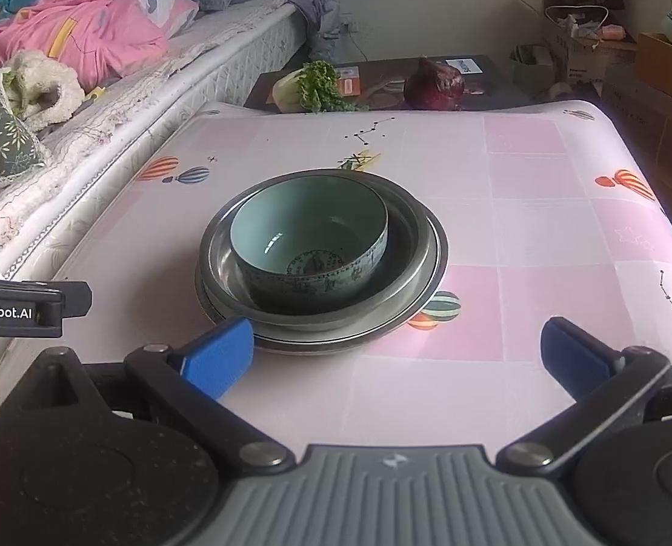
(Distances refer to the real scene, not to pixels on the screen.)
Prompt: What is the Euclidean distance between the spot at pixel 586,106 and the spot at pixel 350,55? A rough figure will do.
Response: about 1475 millimeters

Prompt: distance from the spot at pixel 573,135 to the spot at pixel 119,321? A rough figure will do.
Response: about 570 millimeters

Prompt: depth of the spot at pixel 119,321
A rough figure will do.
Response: about 373 millimeters

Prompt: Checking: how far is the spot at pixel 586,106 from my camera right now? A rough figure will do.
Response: about 617 millimeters

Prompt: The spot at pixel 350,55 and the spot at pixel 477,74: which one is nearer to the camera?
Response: the spot at pixel 477,74

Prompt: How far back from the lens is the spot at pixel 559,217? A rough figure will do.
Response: about 399 millimeters

